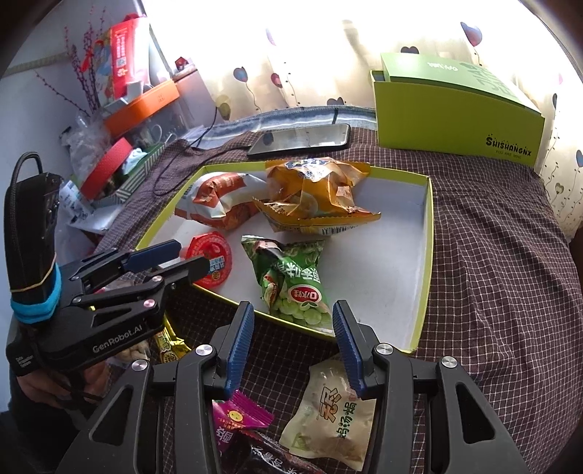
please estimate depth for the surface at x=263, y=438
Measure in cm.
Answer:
10
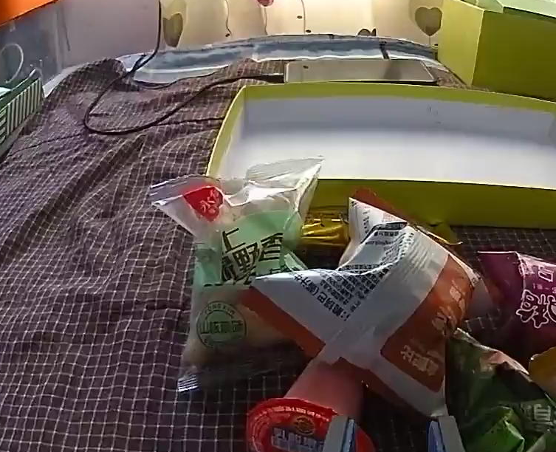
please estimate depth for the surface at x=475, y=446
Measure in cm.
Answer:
13
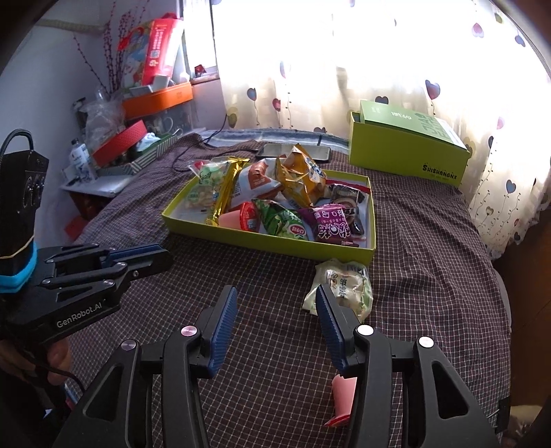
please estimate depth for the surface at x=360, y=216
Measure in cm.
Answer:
27
